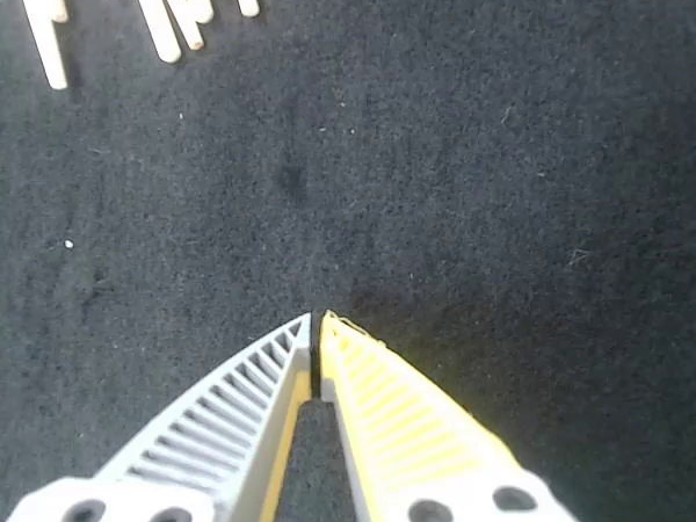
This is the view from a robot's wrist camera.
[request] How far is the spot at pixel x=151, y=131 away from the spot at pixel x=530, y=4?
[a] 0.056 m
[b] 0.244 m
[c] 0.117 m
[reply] [c]
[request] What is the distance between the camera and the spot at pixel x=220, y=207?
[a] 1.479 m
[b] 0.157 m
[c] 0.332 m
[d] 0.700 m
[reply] [b]
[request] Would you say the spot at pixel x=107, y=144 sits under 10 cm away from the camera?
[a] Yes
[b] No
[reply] [b]
